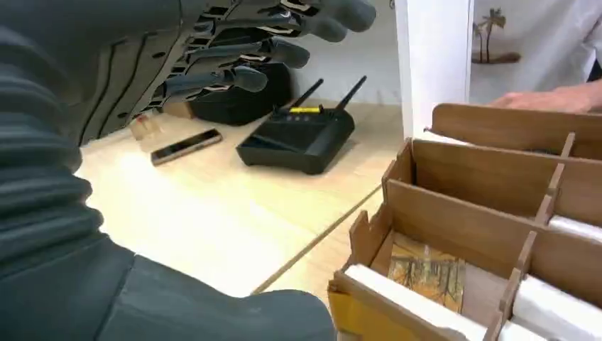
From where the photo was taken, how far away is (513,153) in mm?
203

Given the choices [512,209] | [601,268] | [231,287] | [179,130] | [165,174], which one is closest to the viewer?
[601,268]

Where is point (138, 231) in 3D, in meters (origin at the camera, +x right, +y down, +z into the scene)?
(-0.227, 0.082, 0.433)

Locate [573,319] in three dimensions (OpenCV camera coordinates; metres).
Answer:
(0.138, 0.074, 0.154)

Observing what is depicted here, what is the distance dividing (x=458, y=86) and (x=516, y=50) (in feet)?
0.986

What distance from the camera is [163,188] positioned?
0.547 m

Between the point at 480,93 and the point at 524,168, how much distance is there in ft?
2.242

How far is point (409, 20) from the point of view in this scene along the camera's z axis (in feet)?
1.216

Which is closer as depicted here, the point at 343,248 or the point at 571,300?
the point at 571,300

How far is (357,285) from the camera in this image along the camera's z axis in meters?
0.201

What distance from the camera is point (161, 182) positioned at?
1.873ft

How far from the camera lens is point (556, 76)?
0.655 m

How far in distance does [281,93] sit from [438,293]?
674mm

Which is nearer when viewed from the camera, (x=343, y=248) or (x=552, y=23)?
(x=343, y=248)

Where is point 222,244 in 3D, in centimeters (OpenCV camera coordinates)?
(-9.2, 8.6, 37.2)

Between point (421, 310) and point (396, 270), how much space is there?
0.050 m

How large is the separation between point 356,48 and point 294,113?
221mm

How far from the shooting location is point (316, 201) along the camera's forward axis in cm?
41.4

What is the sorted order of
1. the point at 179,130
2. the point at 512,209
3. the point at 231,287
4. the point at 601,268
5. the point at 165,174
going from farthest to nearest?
the point at 179,130, the point at 165,174, the point at 231,287, the point at 512,209, the point at 601,268

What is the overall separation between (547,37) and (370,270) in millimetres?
694

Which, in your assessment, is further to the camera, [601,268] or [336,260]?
[336,260]

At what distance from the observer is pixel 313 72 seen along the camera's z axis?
757 millimetres

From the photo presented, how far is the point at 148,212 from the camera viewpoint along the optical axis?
477 millimetres
